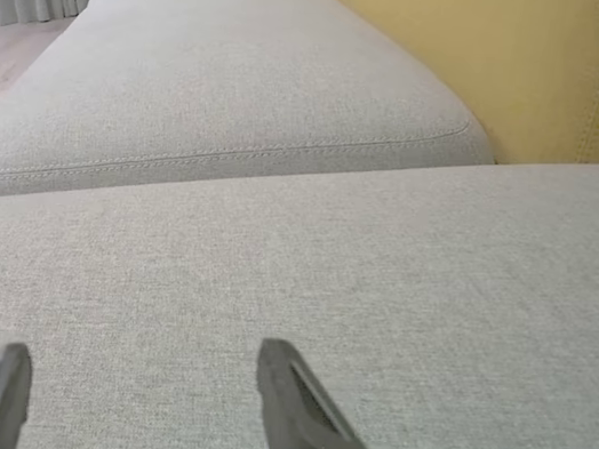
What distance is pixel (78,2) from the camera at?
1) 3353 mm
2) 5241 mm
1
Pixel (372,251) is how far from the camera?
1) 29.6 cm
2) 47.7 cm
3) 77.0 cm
1
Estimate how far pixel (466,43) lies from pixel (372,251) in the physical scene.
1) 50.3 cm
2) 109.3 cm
1
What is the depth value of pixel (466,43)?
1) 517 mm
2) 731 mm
2
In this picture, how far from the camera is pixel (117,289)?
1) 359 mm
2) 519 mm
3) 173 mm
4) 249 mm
4
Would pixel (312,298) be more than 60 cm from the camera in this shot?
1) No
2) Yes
1
